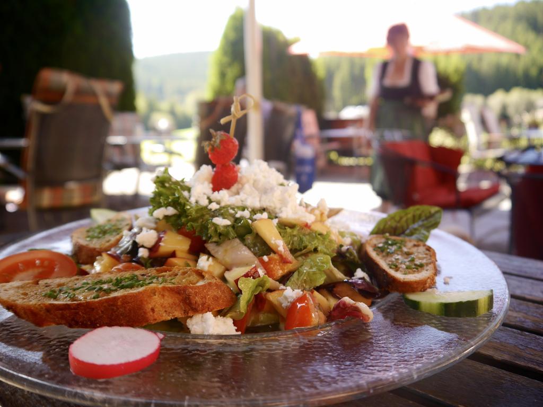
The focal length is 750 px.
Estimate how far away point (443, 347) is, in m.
0.342
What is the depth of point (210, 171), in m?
0.424
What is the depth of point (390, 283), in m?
0.387
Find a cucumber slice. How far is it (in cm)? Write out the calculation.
Pixel: (452, 302)
Endpoints: (403, 299), (492, 302)
Apparent size = sqrt((492 - 403)^2 + (302 - 299)^2) = 89 px
Actual size ≈ 4.3 cm
Depth = focal length * actual size / apparent size = 750 * 4.3 / 89 = 36.2 cm
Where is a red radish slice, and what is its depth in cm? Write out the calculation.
Pixel: (113, 352)
Endpoints: (69, 359), (159, 344)
Apparent size = sqrt((159 - 69)^2 + (359 - 344)^2) = 91 px
Actual size ≈ 4.1 cm
Depth = focal length * actual size / apparent size = 750 * 4.1 / 91 = 33.8 cm
